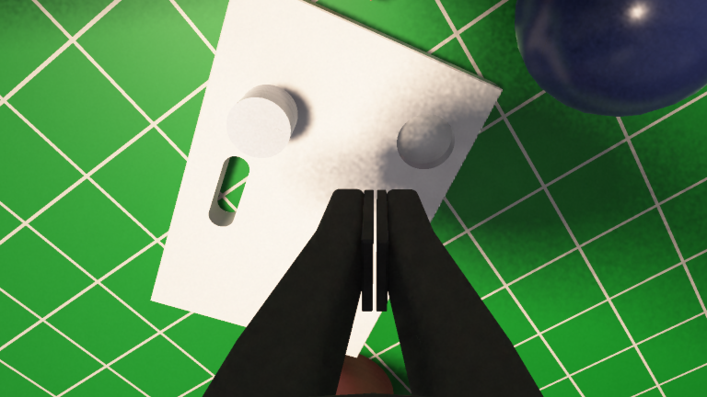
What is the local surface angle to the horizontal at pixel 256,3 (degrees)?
0

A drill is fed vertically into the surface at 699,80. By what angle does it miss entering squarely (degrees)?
37

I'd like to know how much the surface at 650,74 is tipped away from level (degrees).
25

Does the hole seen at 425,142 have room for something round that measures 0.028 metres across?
Nope

